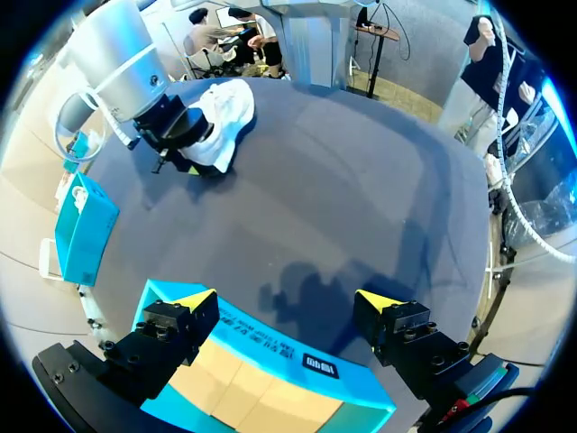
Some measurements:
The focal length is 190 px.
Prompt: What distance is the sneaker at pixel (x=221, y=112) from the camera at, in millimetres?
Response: around 349 millimetres

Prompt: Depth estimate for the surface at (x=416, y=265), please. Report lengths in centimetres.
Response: around 29.7 centimetres

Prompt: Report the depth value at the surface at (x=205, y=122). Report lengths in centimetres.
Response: around 23.4 centimetres

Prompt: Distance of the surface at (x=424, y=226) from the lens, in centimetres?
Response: around 31.8 centimetres

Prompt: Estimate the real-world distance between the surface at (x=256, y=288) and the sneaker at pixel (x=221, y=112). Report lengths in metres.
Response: around 0.367 metres

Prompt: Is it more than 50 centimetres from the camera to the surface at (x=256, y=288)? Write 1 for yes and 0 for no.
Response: 0

